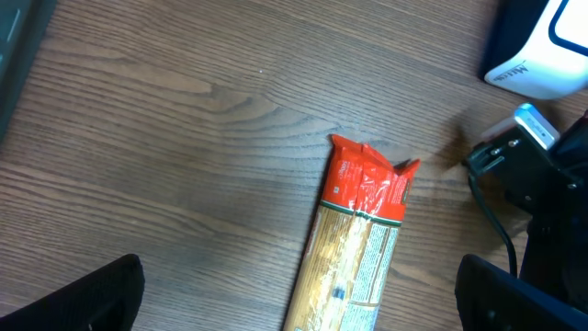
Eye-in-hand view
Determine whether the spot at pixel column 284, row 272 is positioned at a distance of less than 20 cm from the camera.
no

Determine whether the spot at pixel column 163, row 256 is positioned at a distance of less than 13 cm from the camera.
no

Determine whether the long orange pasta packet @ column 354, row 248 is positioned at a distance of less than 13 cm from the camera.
no

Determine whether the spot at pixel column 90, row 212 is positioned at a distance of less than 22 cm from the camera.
no

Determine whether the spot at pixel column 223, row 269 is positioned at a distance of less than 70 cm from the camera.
yes

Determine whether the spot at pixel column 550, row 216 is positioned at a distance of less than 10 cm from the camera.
no

